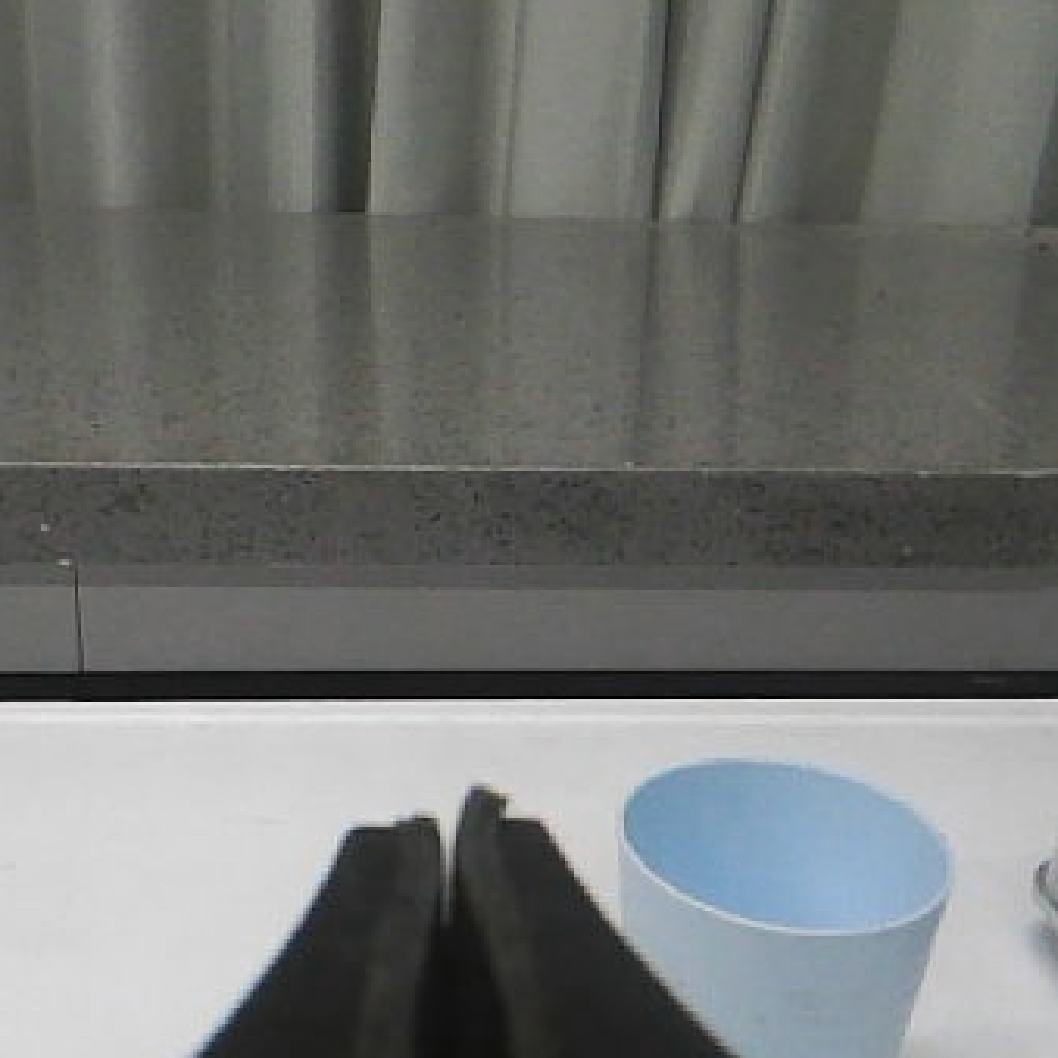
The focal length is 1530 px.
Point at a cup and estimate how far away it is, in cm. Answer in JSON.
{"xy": [784, 887], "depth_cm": 39.6}
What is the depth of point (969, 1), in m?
1.15
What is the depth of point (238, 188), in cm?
116.5
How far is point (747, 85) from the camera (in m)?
1.14
